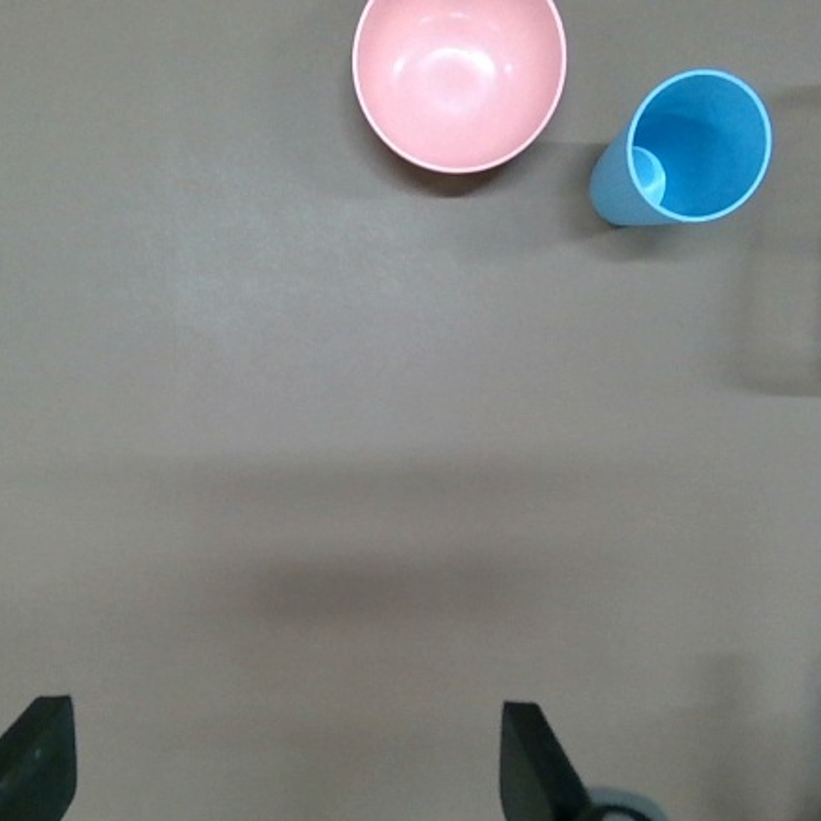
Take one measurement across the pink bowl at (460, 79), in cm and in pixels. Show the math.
Real span ≈ 13.4 cm
Edge pixels: (355, 86), (561, 86)
Span in pixels = 561 − 355 = 206 px
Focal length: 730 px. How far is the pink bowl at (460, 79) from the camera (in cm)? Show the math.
Distance = focal length × real span ÷ span in pixels = 730 × 13.4 ÷ 206 = 47.5 cm
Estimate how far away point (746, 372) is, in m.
0.539
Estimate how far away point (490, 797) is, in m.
0.587
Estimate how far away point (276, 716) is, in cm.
57.6
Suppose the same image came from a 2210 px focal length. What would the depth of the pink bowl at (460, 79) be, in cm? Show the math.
Distance = focal length × real span ÷ span in pixels = 2210 × 13.4 ÷ 206 = 143.8 cm
